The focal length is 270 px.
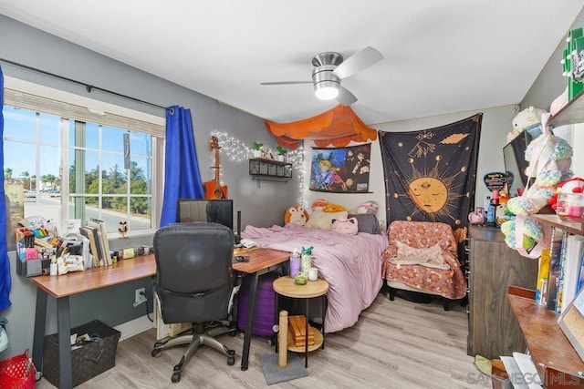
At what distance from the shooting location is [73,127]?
7.11 feet

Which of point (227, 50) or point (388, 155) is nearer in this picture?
point (227, 50)

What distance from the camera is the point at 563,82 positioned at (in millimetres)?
1852

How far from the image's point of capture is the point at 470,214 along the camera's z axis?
3.06 metres

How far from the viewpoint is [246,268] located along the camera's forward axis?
1990 mm

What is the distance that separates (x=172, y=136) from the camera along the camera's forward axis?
2668 mm

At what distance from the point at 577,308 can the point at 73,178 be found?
296 centimetres

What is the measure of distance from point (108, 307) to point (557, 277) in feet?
9.46

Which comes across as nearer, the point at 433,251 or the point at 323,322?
the point at 323,322

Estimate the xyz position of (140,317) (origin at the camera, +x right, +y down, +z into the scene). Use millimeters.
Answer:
(-1384, 1122, 2494)

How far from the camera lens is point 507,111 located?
3.24 metres

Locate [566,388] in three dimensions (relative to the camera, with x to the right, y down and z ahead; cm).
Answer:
(65, 46, 65)

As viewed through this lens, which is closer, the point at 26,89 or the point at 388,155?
the point at 26,89

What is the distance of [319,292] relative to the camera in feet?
6.49

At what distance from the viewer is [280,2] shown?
1542mm

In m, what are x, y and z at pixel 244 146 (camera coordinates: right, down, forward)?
(-0.64, -0.64, 3.63)

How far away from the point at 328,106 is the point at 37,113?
268 cm

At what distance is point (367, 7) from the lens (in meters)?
1.57

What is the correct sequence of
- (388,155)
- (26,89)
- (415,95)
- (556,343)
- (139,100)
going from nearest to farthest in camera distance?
(556,343) < (26,89) < (139,100) < (415,95) < (388,155)

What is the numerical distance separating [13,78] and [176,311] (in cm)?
184

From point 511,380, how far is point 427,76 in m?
2.30

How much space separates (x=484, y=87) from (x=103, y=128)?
3.58 m

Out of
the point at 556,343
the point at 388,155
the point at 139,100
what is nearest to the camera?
the point at 556,343
